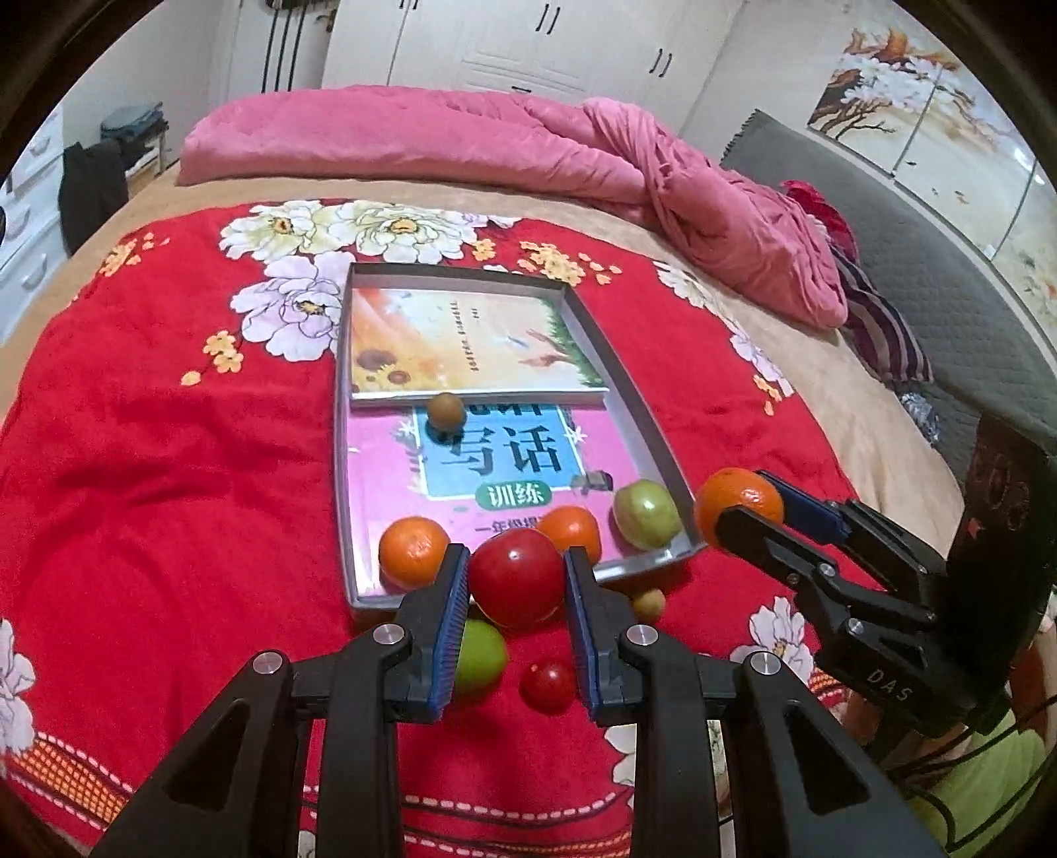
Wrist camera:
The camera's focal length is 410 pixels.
<question>How far away does the pink quilt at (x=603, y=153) sit from the point where this was shot?
a: 0.07 m
b: 0.31 m
c: 0.66 m
d: 0.15 m</question>
<answer>c</answer>
<question>width of the red tomato at (x=519, y=570)?
a: 0.06 m
b: 0.03 m
c: 0.12 m</question>
<answer>b</answer>
<question>distance from the green fruit at (x=644, y=507) to the pink quilt at (x=603, y=153)?
a: 0.78 m
b: 0.08 m
c: 0.37 m
d: 0.17 m</question>
<answer>a</answer>
<question>Which one is farther, camera-wise: the green fruit at (x=644, y=507) or the red tomato at (x=519, y=570)?
a: the green fruit
b: the red tomato</question>
<answer>a</answer>
